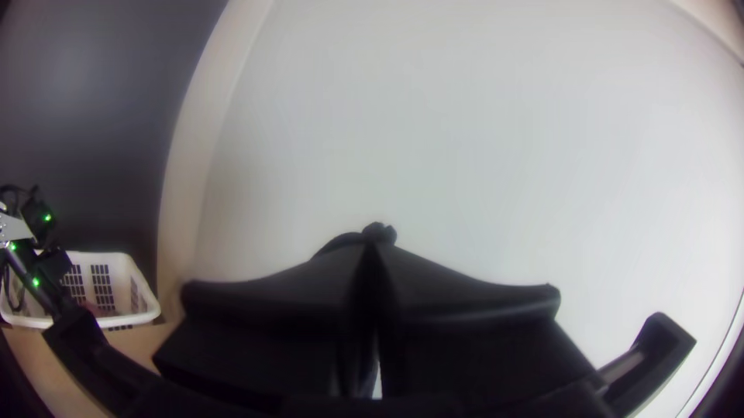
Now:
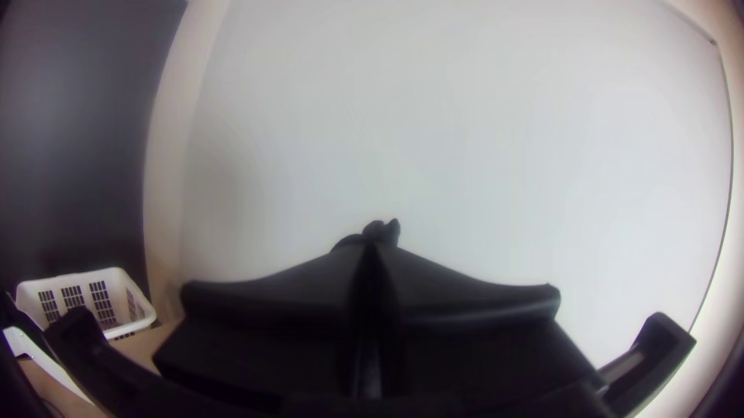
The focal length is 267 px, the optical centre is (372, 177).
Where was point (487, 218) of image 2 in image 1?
[552, 235]
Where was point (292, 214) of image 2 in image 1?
[333, 219]
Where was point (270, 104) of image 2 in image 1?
[318, 98]
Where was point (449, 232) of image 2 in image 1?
[512, 249]
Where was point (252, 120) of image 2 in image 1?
[296, 113]
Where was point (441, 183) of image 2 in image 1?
[508, 195]
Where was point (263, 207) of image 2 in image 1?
[299, 208]
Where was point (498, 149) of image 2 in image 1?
[567, 162]
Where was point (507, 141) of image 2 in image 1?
[575, 154]
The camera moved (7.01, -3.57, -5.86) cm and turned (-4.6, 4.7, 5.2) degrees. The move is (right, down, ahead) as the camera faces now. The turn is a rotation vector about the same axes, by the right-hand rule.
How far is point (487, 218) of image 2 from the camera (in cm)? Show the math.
In image 1: (552, 235)
Lens distortion: too large to triangulate
Estimated depth ≈ 46.7 cm
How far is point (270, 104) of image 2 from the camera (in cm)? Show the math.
In image 1: (318, 98)
Lens distortion: too large to triangulate
Estimated depth ≈ 66.2 cm
